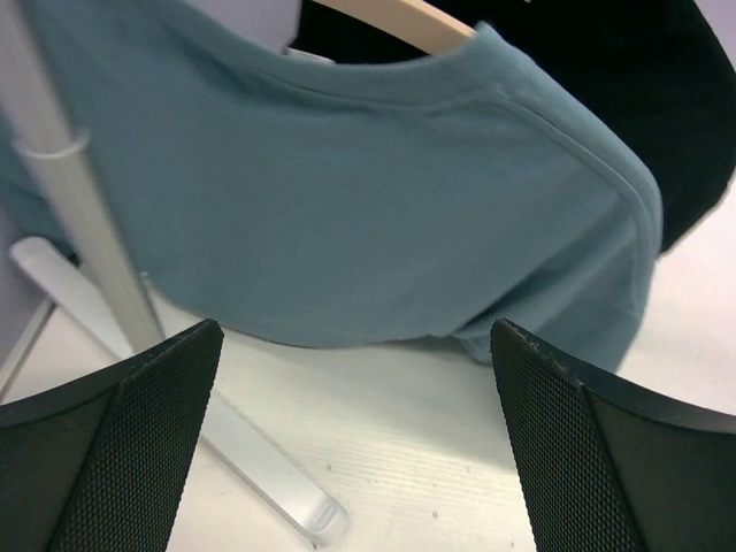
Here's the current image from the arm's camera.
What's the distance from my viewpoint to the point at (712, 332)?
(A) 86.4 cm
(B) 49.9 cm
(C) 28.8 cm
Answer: B
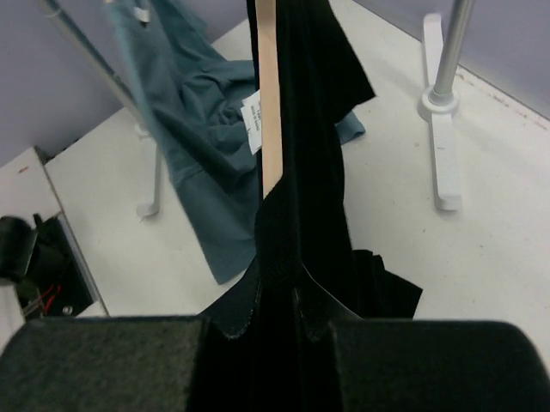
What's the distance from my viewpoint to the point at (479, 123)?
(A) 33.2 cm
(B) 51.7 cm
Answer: B
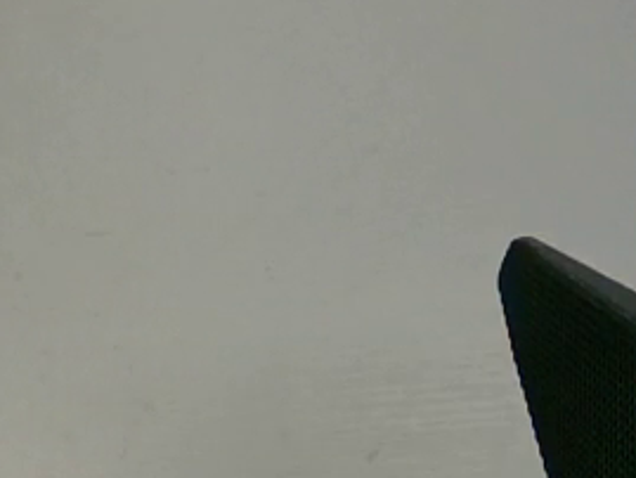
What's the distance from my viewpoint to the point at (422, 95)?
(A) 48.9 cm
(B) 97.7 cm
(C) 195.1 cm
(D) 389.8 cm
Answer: A
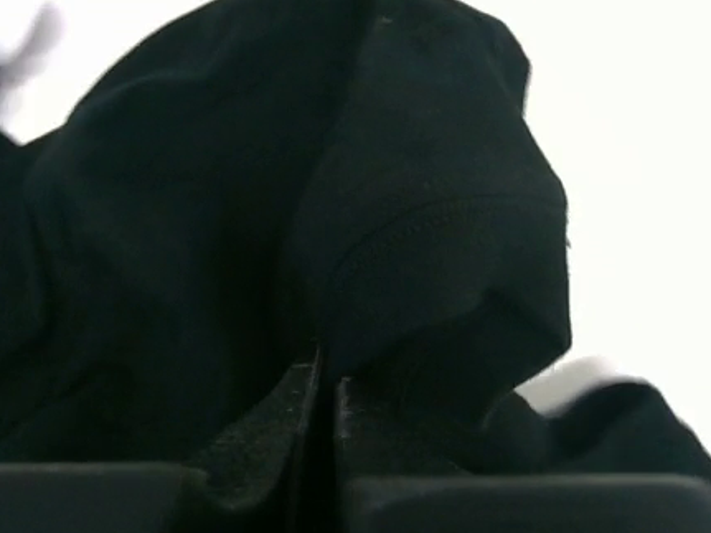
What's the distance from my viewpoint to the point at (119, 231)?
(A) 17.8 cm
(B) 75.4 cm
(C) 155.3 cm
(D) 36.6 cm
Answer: A
